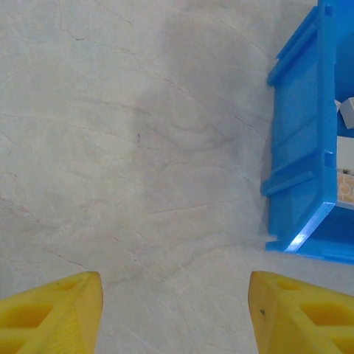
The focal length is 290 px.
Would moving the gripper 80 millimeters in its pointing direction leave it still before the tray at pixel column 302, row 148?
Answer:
yes
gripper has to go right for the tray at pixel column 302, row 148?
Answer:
yes
